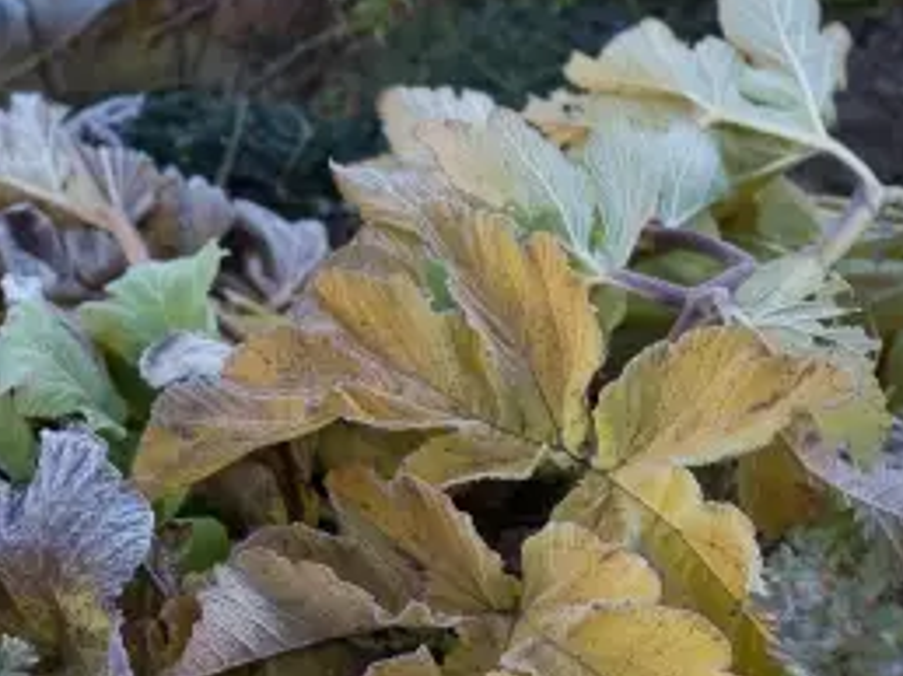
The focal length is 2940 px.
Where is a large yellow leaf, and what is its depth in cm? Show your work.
Position in the image: (404, 366)
Edges: (145, 432), (593, 320)
Size in pixels = sqrt((593 - 145)^2 + (432 - 320)^2) = 462 px
Physical size ≈ 20.2 cm
Depth = focal length * physical size / size in pixels = 2940 * 20.2 / 462 = 128.5 cm
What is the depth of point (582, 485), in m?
1.278
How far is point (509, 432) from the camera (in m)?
1.289
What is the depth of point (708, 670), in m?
1.171
